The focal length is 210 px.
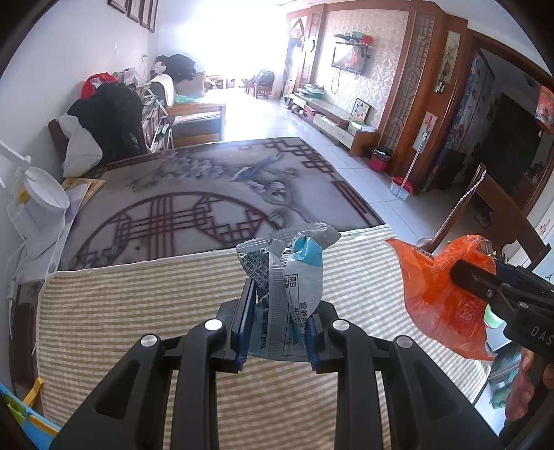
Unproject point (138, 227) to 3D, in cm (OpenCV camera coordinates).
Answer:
(-26.4, -1.1, 34.3)

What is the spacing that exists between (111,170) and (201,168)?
11.70 inches

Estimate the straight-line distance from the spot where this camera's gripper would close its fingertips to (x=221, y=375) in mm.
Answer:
168

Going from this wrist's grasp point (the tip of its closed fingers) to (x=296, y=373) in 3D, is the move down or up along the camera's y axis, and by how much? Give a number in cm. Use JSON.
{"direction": "down", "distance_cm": 13.7}

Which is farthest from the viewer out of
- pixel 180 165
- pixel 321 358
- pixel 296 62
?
pixel 296 62

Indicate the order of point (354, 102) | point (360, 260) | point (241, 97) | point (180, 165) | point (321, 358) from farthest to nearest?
point (241, 97) → point (354, 102) → point (180, 165) → point (360, 260) → point (321, 358)

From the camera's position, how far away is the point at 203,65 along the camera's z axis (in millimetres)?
2510

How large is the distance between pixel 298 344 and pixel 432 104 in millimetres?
2532

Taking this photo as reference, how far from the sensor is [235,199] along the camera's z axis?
0.43 m

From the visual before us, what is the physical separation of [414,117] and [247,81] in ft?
13.50

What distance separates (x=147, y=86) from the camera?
1120 millimetres

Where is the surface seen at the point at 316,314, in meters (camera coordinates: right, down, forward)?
(0.017, 0.036, 0.088)

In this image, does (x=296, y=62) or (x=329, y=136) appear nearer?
(x=329, y=136)

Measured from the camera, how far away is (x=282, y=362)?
228mm

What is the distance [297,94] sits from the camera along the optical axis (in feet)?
10.49

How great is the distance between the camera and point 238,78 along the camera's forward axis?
162.20 inches

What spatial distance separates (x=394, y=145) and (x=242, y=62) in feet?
13.39

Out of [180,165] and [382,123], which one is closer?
[180,165]

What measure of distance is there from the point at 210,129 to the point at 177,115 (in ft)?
1.18

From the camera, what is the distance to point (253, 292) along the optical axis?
10.6cm

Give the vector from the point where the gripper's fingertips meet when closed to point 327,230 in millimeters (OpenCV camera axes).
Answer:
(31, -37, 0)

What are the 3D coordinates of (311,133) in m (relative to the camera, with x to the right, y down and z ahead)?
(0.502, -1.465, 2.839)

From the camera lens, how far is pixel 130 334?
21.4 cm

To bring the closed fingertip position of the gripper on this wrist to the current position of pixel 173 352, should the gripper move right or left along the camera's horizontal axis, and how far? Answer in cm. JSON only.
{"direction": "left", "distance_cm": 4.0}

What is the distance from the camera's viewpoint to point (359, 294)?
30.9 cm

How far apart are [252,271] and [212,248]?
243 millimetres
